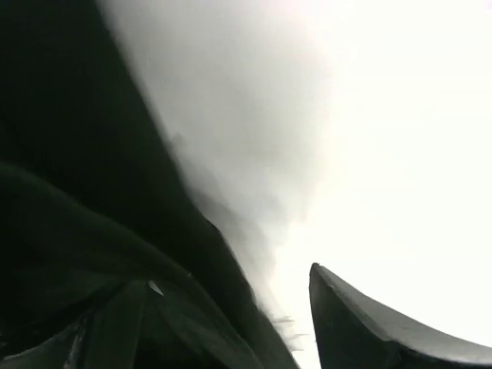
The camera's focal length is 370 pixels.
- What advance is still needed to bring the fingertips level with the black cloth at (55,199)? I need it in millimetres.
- 15 millimetres.
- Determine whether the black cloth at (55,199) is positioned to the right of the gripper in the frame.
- Nope.
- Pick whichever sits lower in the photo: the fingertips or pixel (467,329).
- Pixel (467,329).
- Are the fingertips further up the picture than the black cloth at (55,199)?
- Nope.
